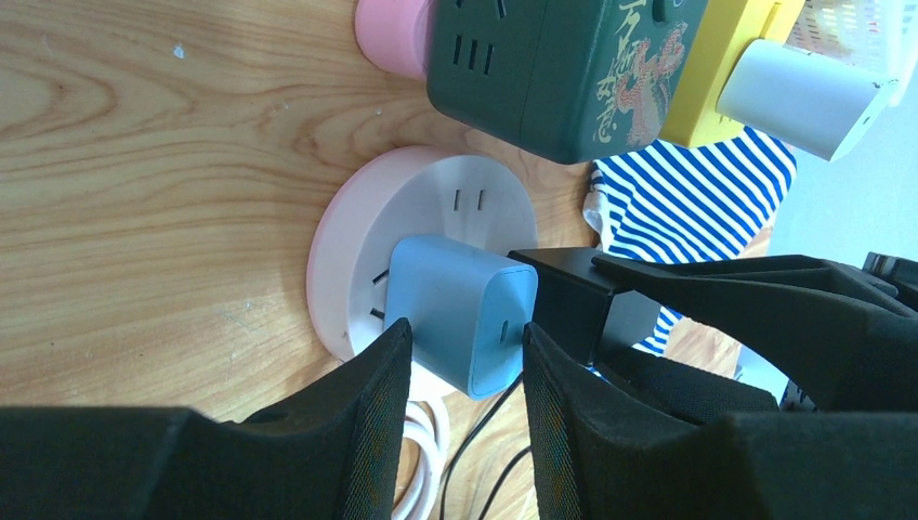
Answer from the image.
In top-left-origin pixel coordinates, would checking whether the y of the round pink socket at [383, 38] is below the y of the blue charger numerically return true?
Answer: Yes.
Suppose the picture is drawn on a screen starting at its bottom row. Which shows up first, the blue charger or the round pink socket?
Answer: The blue charger.
